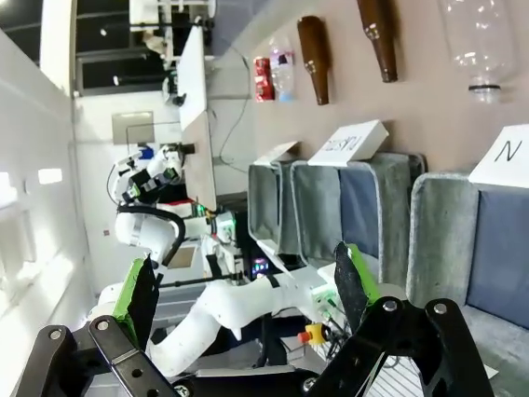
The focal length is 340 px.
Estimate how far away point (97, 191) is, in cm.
554.6
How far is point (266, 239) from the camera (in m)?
0.939
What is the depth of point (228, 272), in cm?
204.8
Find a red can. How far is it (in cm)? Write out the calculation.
Location: (263, 79)
Edge pixels: (262, 57), (265, 100)
Apparent size = √((265 - 262)² + (100 - 57)²) = 43 px
Real size ≈ 12.8 cm
Distance = focal length × real size / apparent size = 340 × 12.8 / 43 = 101.2 cm
